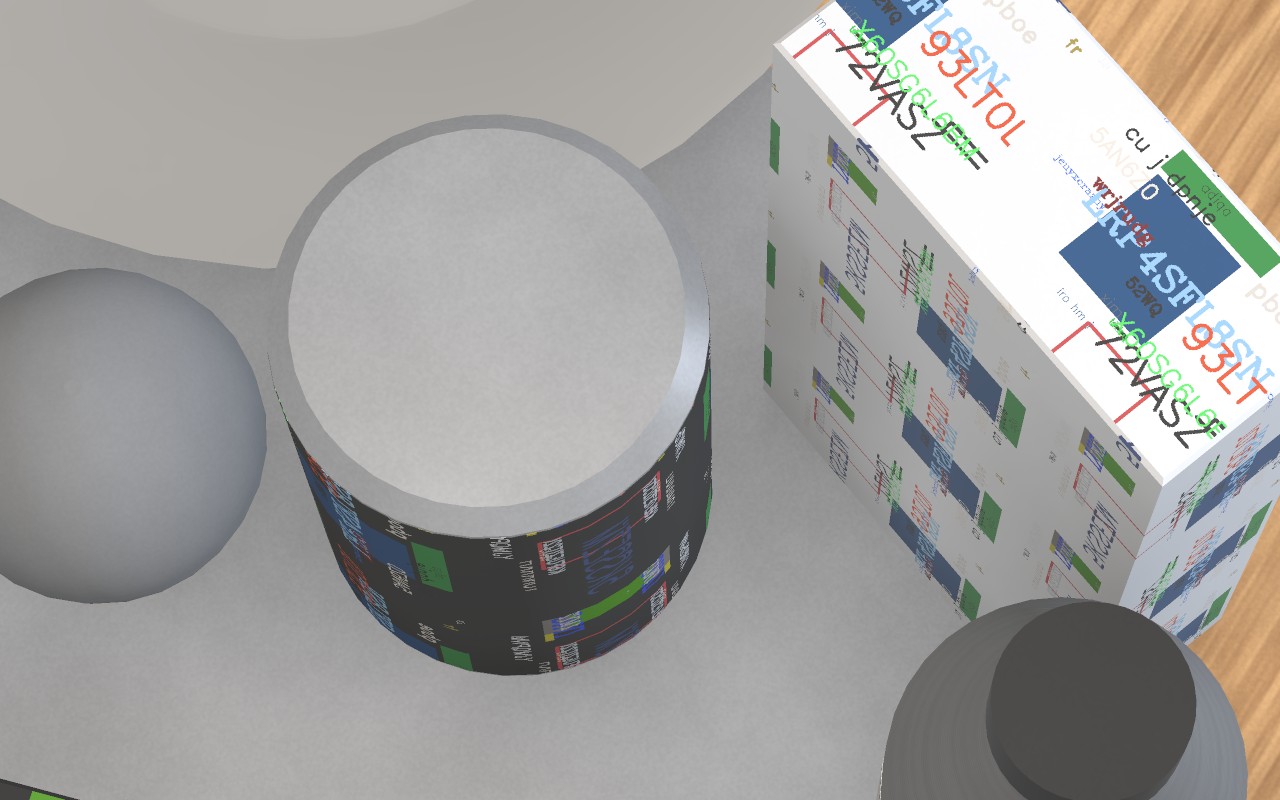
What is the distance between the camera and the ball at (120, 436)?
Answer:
I'd say 0.746 m.
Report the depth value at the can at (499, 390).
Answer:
I'd estimate 0.694 m.
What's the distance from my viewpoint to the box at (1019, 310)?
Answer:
Roughly 0.622 m from the viewpoint.
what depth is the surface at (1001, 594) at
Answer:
I'd estimate 0.751 m.
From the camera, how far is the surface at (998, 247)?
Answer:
Approximately 0.625 m.
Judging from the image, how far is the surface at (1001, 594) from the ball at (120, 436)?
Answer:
I'd say 0.159 m.
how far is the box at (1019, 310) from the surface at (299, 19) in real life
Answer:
I'd say 0.248 m.
